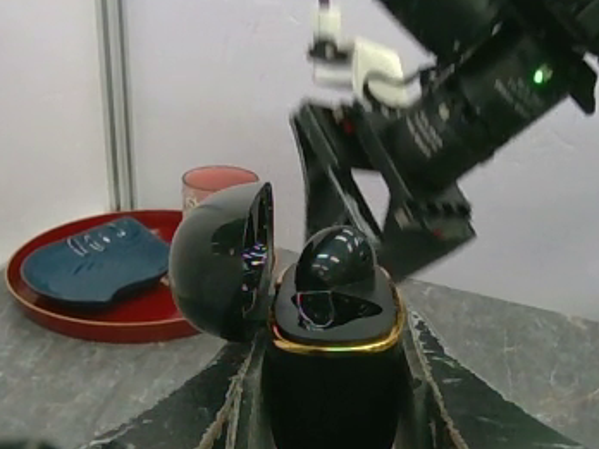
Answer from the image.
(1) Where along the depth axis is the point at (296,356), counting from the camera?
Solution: Approximately 114 millimetres.
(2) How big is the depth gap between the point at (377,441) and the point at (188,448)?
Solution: Approximately 42 millimetres.
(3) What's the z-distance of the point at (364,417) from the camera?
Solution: Approximately 116 millimetres.
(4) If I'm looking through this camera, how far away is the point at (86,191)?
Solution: Approximately 985 millimetres.
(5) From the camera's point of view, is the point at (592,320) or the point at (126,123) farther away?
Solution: The point at (126,123).
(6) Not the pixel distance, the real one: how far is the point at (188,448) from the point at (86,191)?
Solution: Approximately 955 millimetres.
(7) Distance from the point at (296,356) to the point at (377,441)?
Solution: Approximately 22 millimetres.
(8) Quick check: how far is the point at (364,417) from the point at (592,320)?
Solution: Approximately 713 millimetres.
